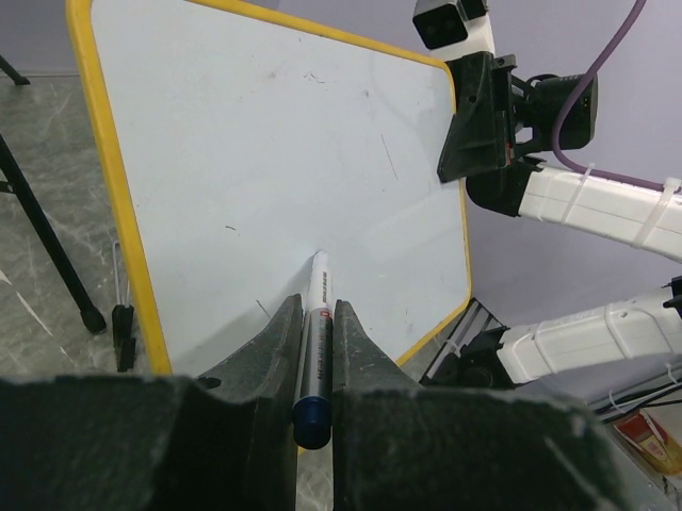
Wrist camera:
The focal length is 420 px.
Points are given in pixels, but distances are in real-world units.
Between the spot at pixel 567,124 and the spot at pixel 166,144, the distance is thirty-nine centimetres.
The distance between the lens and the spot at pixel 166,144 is fifteen centimetres.
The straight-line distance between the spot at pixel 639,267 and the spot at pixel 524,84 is forty-six centimetres.
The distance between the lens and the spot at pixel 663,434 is eighty-two centimetres.
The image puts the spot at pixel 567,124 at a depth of forty centimetres.
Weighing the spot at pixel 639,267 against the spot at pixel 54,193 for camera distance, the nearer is the spot at pixel 54,193.
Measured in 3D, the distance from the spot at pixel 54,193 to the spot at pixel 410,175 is forty-six centimetres.
